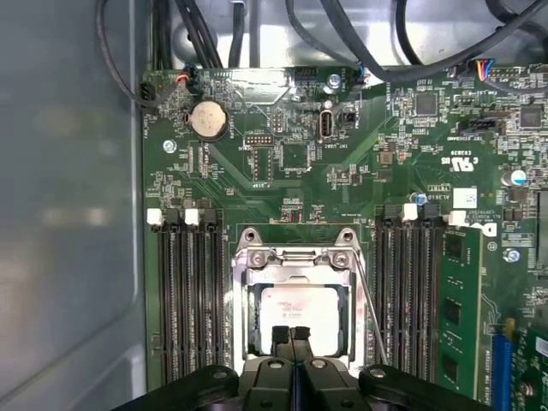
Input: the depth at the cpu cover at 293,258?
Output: 19.0 cm
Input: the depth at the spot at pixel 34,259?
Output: 11.6 cm
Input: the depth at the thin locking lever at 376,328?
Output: 19.2 cm
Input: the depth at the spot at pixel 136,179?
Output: 19.4 cm
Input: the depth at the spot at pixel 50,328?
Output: 12.3 cm
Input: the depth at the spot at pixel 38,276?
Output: 11.7 cm
